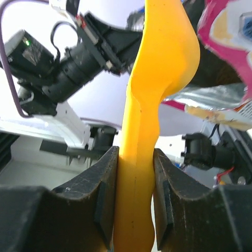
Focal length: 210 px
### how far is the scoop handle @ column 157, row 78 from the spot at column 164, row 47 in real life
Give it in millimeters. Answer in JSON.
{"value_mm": 21}

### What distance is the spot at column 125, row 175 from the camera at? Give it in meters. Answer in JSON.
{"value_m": 0.114}

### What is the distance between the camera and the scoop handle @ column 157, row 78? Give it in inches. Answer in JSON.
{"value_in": 5.1}

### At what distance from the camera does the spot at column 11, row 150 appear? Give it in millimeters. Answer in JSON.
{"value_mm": 3231}

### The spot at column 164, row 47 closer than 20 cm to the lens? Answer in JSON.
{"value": true}

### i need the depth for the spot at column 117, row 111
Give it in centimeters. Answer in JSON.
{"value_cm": 80.2}

